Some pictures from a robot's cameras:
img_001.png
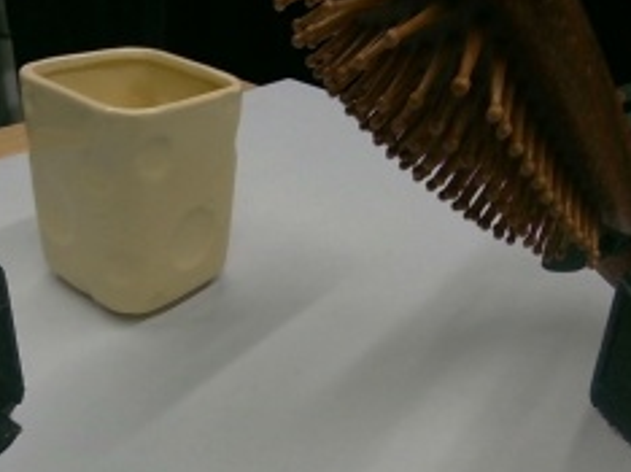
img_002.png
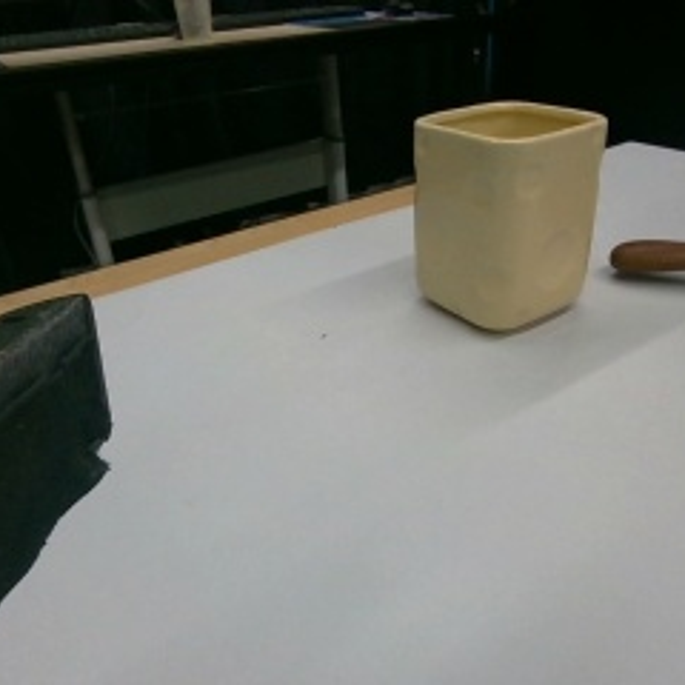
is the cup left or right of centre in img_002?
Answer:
right
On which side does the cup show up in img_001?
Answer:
left
